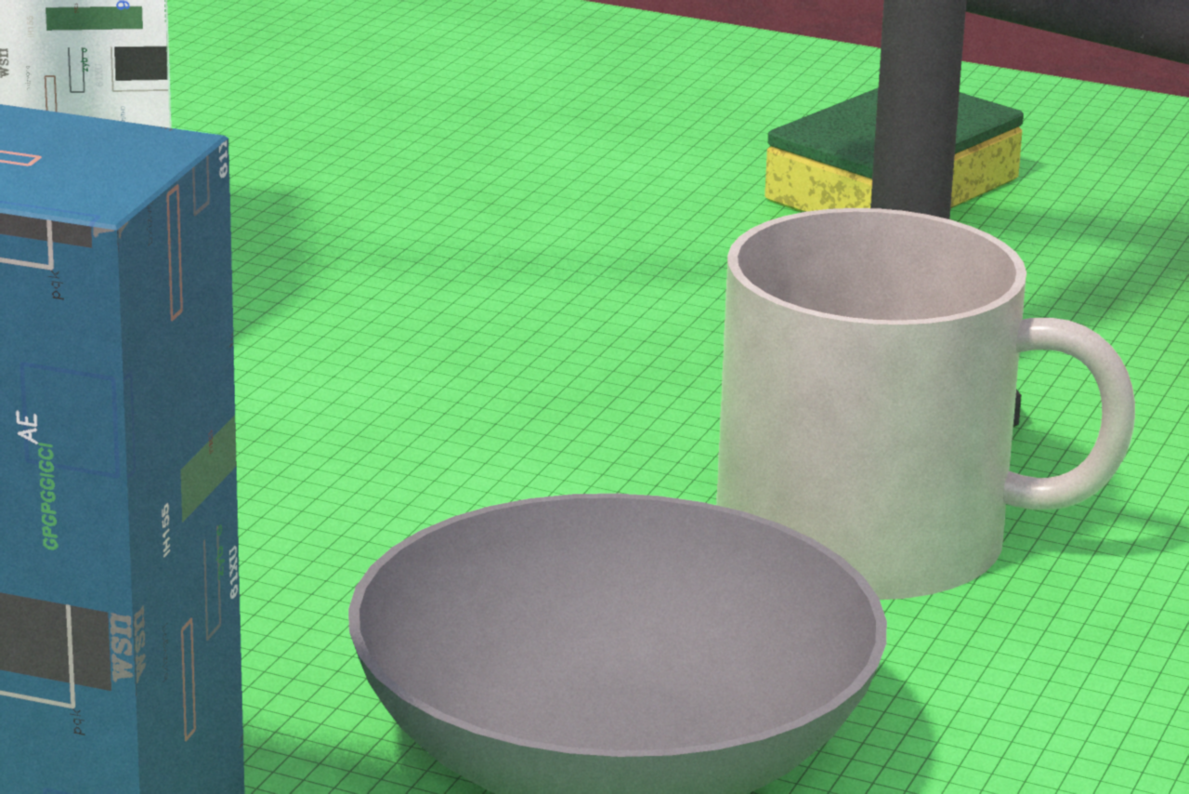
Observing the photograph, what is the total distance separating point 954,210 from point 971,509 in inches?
12.15

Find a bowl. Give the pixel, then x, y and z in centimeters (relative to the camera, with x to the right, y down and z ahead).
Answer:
[616,644], at (0.6, 7.1, 94.6)

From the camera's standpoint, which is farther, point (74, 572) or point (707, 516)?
point (707, 516)

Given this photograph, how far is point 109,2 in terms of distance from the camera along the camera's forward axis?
1059 millimetres

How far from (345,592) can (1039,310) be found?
1.074 ft

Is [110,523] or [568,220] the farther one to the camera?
[568,220]

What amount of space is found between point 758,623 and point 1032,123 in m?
0.488

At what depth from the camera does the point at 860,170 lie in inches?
49.01

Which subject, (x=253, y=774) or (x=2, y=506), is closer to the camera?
(x=2, y=506)

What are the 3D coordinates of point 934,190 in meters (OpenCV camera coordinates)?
(0.112, -0.068, 1.083)

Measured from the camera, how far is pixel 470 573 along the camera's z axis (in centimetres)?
94.1

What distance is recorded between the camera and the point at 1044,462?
1080 millimetres

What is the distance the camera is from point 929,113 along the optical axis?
1071mm

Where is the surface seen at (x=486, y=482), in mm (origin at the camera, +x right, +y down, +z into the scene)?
(-35, 27, 1057)

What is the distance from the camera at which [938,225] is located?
1027 millimetres

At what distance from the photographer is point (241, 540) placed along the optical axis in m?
1.016

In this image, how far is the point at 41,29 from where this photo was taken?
106.0 cm

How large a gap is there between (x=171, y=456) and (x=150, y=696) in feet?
0.190
